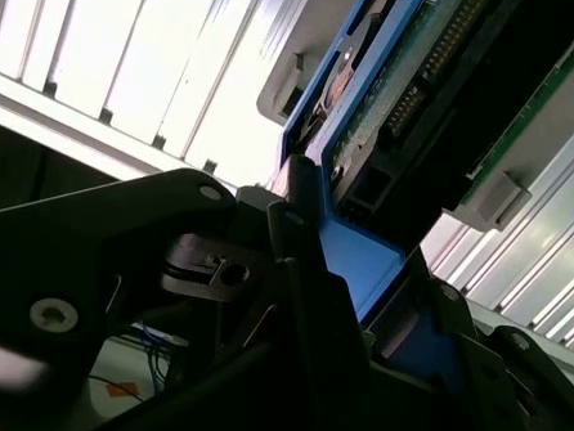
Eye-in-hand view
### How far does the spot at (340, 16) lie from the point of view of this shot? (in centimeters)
The spot at (340, 16) sits about 32.4 cm away.

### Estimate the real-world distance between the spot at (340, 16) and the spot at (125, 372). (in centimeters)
Approximately 127.9 cm.

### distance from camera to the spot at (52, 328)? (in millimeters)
Approximately 68 mm.

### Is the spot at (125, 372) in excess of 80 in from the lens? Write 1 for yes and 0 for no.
0

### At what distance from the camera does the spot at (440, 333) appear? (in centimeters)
I'd estimate 10.3 cm.

